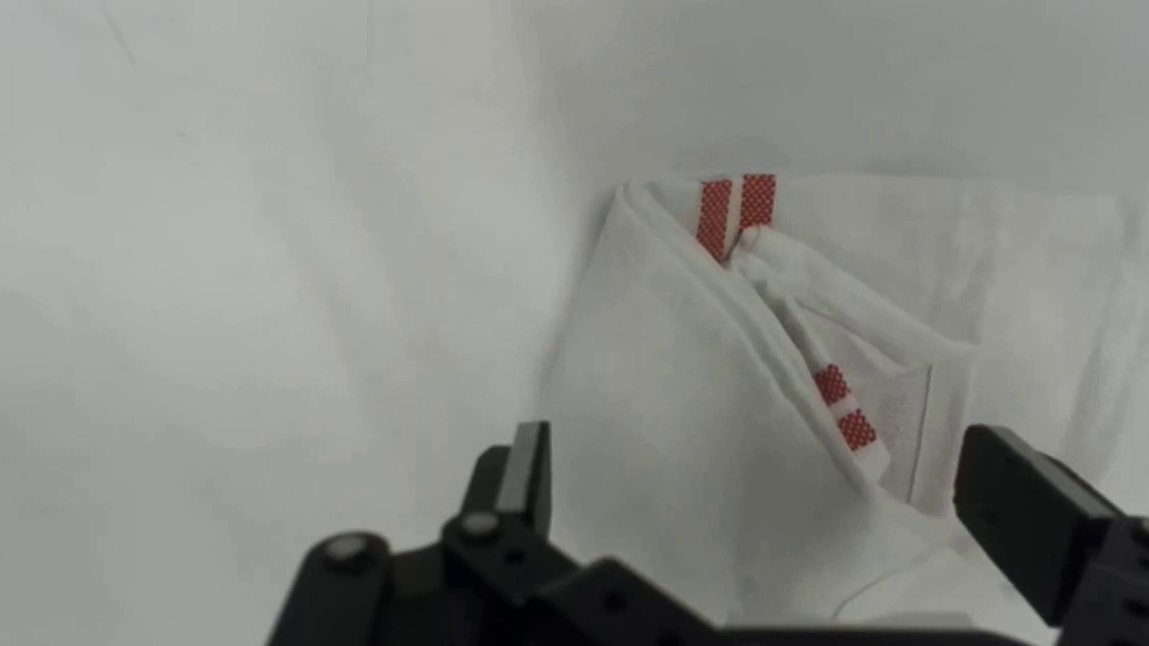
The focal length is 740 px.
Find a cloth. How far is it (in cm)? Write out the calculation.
Location: (784, 317)
Edge pixels: (544, 391), (1122, 407)
Size in the image = √((1122 - 544)² + (407 - 391)²) = 578 px
Actual size ≈ 19.7 cm
Depth = focal length · actual size / size in the image = 740 · 19.7 / 578 = 25.2 cm
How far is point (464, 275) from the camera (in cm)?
25.7
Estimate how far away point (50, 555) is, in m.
0.307
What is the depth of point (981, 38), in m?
0.221
